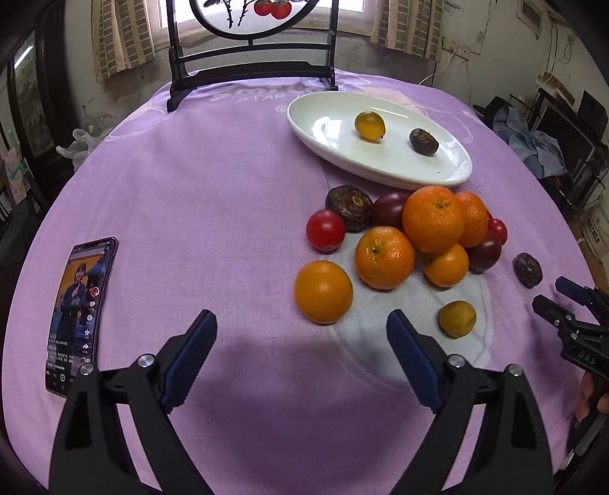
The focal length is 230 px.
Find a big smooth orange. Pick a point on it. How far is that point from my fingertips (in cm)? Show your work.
Where the fingertips would meet: pixel (300, 311), depth: about 13.1 cm
Big smooth orange: pixel (322, 291), depth: about 12.8 cm
Forward = object depth - fingertip depth = 12.8 - 13.1 = -0.3 cm
Right of the fingertips: about 1.2 cm
Down from the fingertips: about -1.2 cm
Straight-line distance = sqrt(forward^2 + right^2 + down^2) = sqrt((-0.3)^2 + 1.2^2 + (-1.2)^2) = 1.7 cm
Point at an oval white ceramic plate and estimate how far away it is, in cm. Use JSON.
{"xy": [324, 114], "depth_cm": 30.4}
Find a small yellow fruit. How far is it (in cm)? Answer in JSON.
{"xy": [457, 319], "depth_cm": 12.9}
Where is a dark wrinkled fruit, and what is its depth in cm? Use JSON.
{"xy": [423, 141], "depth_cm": 25.7}
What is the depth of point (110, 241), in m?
0.170
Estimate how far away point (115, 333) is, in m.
0.131
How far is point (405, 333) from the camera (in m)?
0.089
